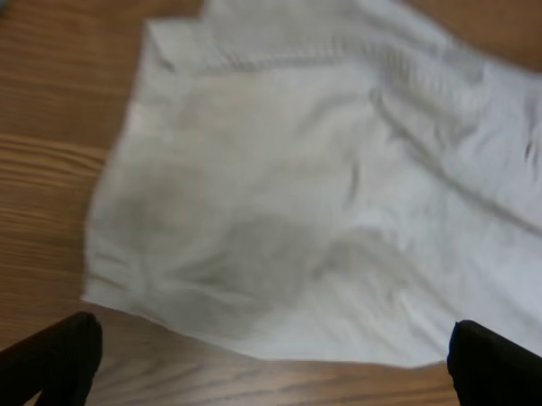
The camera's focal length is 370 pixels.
Robot, how far forward along the gripper's axis is the shorts near (368, 203) from your fingertips? about 203 millimeters
How much do the fingers need to go left or right to get in line with the shorts near (368, 203)? right: 75 millimeters
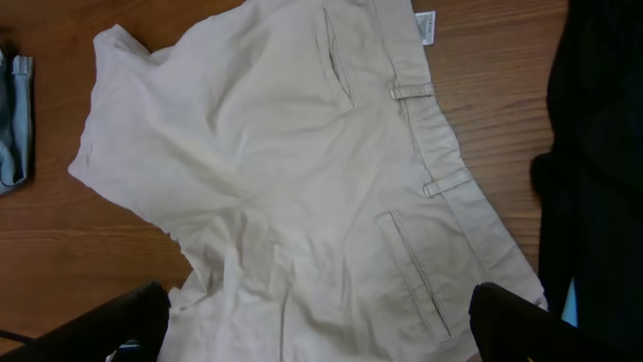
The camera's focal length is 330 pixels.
Robot, how far forward along the gripper's axis is the white label near (425, 24) from your fingertips? about 345 millimeters
How much do the fingers need to go left or right to get in line with the shorts near (300, 172)? left: 24 millimeters
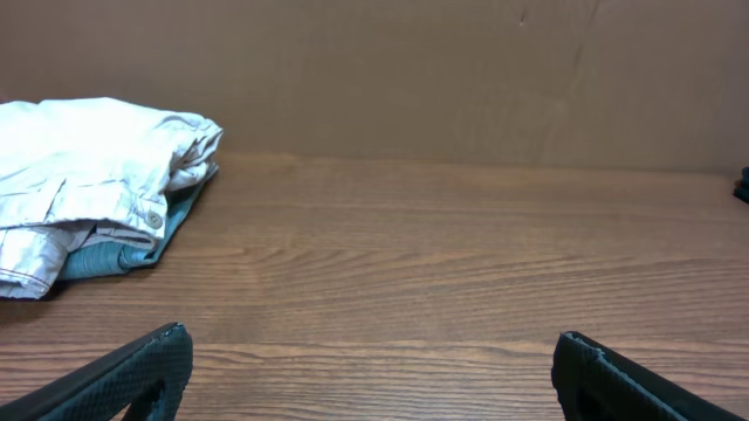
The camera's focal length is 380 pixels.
Robot, how far forward along the gripper's axis is the beige shorts near (81, 176) from your fingertips? about 231 millimeters
How much do the fingers need to go left or right to get in line with the beige shorts near (81, 176)? left: 252 millimeters
